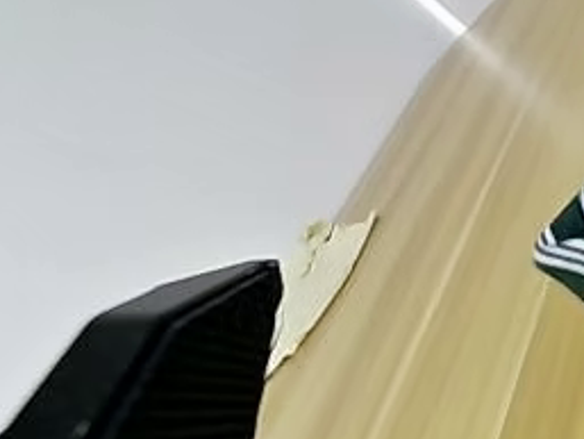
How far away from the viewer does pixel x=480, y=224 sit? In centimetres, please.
44.1 centimetres, roughly.
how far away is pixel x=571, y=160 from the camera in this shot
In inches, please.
Depth: 14.7 inches.
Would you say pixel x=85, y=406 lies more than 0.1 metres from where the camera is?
No.
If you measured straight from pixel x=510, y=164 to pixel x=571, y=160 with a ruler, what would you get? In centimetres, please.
Roughly 8.7 centimetres.
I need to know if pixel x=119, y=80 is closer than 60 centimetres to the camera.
No.
